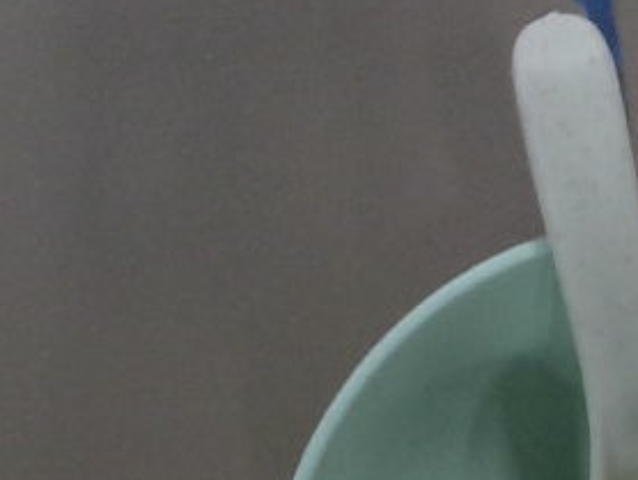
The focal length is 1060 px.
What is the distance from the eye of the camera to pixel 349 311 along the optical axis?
249 mm

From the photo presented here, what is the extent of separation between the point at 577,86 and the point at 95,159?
123 mm

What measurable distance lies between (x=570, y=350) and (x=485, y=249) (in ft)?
0.138

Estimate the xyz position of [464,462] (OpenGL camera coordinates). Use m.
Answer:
(0.029, -0.045, -0.212)

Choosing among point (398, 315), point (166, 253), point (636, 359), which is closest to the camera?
point (636, 359)

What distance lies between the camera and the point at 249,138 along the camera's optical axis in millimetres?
266

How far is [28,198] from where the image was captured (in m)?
0.283

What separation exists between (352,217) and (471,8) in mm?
58

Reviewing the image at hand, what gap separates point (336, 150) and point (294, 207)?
17mm

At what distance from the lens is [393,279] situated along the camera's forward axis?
0.810 ft

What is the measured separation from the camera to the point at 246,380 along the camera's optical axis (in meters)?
0.255

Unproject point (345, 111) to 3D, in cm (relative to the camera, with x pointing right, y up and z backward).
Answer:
(0.6, 3.1, -25.8)

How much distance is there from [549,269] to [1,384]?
0.151m

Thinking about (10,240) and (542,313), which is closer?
(542,313)

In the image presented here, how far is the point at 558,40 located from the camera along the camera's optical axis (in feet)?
0.792

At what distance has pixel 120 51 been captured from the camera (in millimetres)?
282

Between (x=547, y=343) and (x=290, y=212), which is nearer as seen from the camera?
(x=547, y=343)

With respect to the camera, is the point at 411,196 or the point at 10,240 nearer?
the point at 411,196

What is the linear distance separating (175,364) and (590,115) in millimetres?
114

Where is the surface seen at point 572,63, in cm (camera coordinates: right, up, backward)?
(5.8, 4.1, -23.9)

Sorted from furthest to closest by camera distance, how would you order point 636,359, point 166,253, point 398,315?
point 166,253 → point 398,315 → point 636,359

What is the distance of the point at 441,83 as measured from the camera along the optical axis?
25.1cm

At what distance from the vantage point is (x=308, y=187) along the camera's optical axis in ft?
0.847
